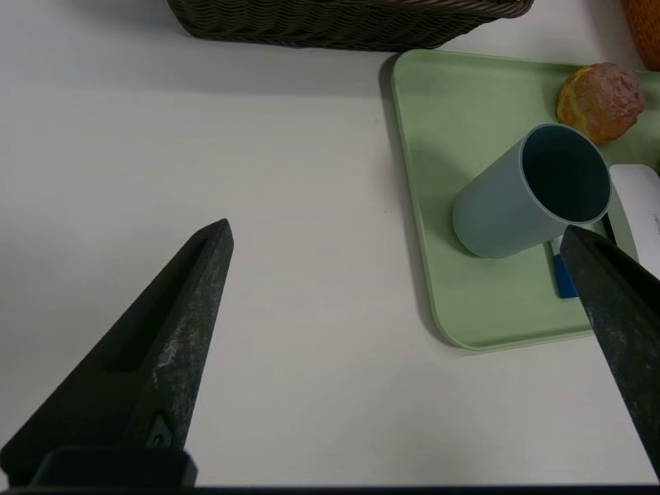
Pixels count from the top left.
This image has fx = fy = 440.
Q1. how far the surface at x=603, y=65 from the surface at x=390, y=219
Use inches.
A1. Approx. 10.0 in

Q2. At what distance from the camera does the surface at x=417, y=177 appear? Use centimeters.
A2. Approx. 36.9 cm

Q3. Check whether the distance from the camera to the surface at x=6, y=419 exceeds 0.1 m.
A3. Yes

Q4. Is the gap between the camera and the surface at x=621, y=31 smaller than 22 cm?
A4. No

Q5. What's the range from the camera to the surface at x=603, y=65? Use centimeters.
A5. Approx. 39.1 cm

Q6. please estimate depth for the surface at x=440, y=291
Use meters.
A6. Approx. 0.343 m

